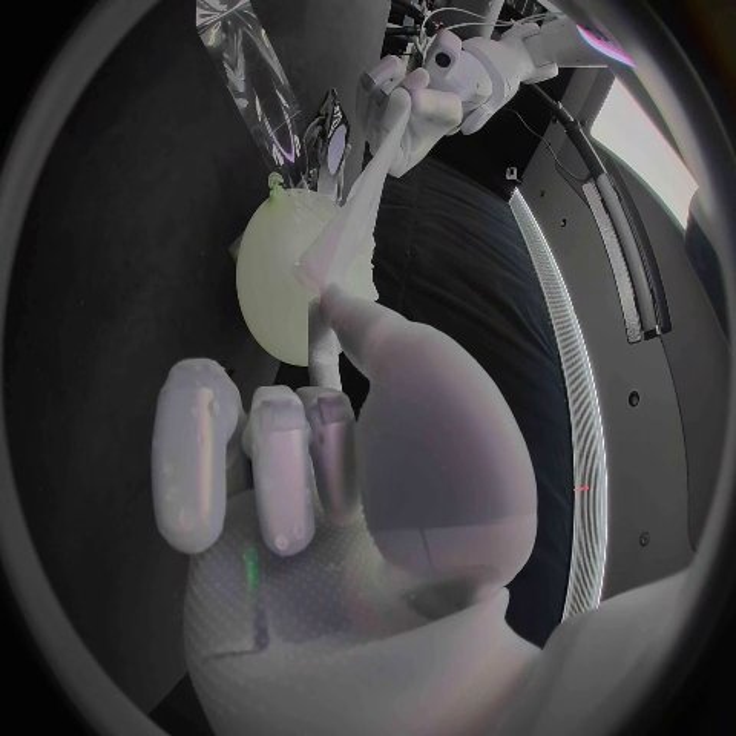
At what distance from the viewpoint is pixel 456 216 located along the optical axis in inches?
53.07

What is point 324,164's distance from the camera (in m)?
0.297

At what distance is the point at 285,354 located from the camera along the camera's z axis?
0.222 meters

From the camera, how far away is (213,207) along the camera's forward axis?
14.3 centimetres

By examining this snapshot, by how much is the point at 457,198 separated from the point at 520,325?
1.074 m

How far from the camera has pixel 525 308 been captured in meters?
1.189

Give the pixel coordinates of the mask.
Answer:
(347, 230)

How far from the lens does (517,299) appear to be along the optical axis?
3.926 feet

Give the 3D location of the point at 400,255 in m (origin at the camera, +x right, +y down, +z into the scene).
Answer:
(0.208, -0.484, 1.036)

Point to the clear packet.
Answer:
(253, 69)

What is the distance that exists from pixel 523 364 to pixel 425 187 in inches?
51.56

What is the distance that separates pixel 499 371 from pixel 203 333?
1.181m

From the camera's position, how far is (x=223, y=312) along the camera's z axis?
20.6cm

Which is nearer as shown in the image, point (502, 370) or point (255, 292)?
point (255, 292)

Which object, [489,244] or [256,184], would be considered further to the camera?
[489,244]

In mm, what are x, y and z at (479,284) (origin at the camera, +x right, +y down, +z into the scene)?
(723, -414, 1121)

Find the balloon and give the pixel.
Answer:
(281, 290)

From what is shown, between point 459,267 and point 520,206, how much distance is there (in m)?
1.758

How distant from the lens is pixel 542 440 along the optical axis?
35.05 inches

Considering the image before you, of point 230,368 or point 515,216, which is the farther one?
point 515,216
